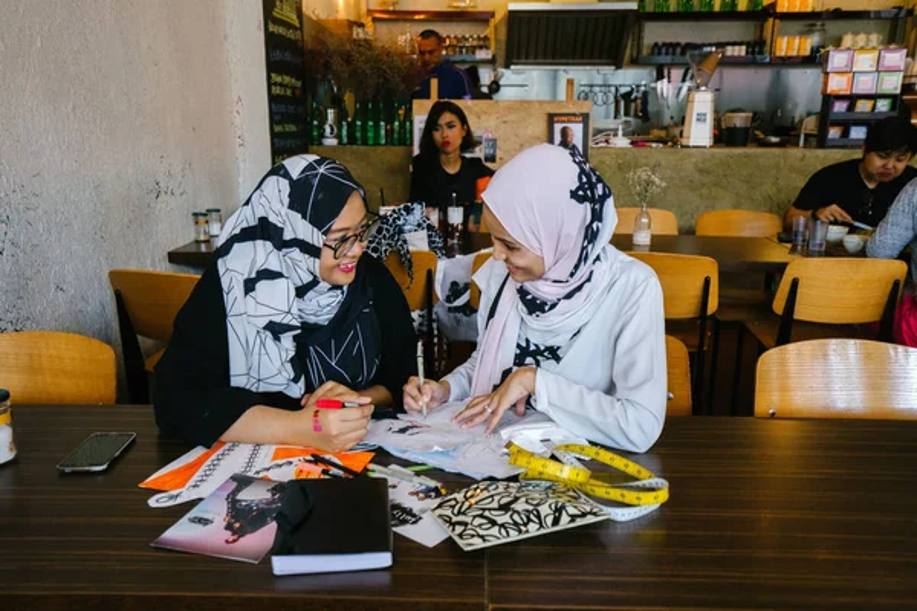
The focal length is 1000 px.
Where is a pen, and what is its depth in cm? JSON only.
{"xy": [421, 376], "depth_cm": 161.0}
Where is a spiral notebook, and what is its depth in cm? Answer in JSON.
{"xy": [512, 512], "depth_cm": 121.9}
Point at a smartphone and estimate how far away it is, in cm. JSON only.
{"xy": [97, 451], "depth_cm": 142.8}
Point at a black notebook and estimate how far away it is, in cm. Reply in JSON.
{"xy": [332, 526], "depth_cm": 117.5}
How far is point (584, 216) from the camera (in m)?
1.578
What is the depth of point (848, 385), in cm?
172.7
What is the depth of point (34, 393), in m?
1.767
